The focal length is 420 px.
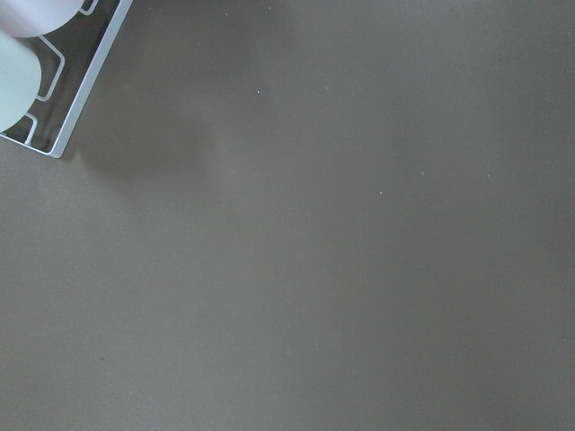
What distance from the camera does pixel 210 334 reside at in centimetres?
35.3

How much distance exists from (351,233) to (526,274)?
0.15 meters

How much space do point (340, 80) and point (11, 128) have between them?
0.950 ft

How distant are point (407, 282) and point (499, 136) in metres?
0.15

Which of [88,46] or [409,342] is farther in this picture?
[88,46]

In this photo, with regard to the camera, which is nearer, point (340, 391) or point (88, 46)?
point (340, 391)

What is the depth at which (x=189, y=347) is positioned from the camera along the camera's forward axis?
354 millimetres

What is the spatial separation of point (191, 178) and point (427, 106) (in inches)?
8.34

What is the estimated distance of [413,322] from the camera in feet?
1.14

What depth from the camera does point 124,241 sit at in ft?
1.19

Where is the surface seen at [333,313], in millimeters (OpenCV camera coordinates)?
(38, 80, 350)

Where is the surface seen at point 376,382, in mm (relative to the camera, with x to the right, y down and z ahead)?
(73, 135, 344)

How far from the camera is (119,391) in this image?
35.4 centimetres

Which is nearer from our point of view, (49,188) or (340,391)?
(340,391)

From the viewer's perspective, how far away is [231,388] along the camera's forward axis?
350 millimetres

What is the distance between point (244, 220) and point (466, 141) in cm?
20.0

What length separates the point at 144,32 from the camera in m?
0.38

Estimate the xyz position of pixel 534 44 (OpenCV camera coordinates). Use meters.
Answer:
(0.212, -0.149, 0.358)

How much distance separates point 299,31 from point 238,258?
0.21 meters

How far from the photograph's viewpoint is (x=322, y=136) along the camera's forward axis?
1.184 feet

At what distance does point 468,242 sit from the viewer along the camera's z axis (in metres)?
0.35
